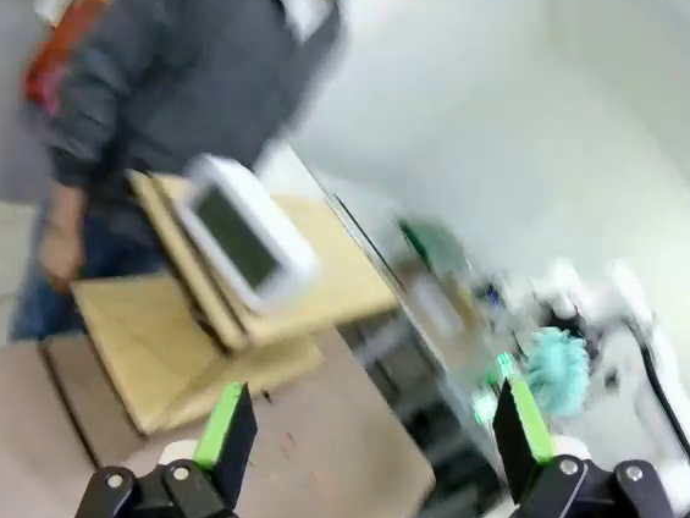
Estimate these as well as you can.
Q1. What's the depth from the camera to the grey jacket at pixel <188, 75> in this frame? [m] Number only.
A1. 0.678

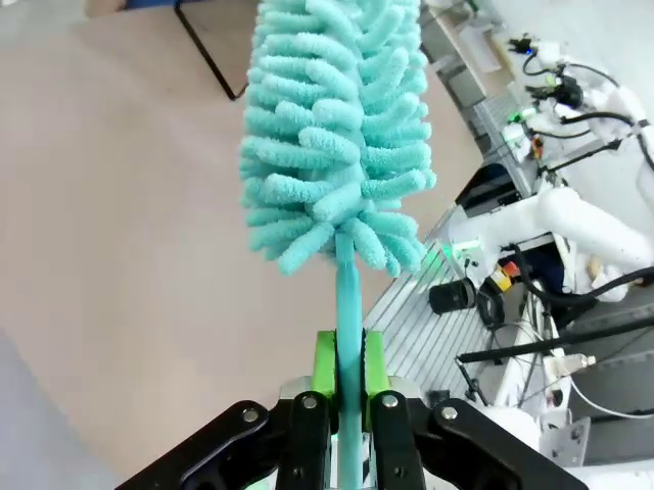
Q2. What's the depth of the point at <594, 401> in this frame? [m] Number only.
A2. 2.181

